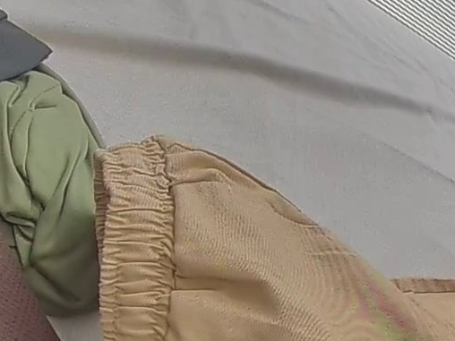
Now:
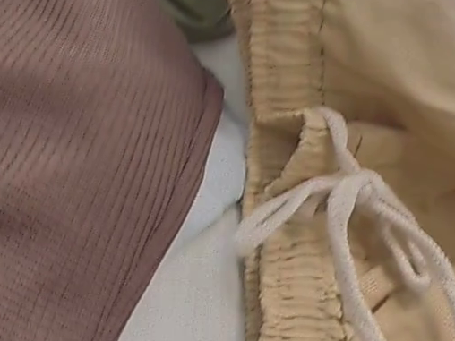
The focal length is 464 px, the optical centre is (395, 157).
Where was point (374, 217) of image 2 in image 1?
out of view
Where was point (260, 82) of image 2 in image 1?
out of view
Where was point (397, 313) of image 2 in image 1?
out of view
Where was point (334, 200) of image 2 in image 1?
out of view
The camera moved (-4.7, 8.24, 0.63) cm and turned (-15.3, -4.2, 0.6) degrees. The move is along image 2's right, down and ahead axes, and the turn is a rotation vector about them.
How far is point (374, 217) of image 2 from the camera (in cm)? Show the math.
Same point in image 1: out of view, so can't triangulate
Estimated depth ≈ 18.3 cm
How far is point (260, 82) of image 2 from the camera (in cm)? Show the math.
Same point in image 1: out of view, so can't triangulate
Estimated depth ≈ 18.3 cm
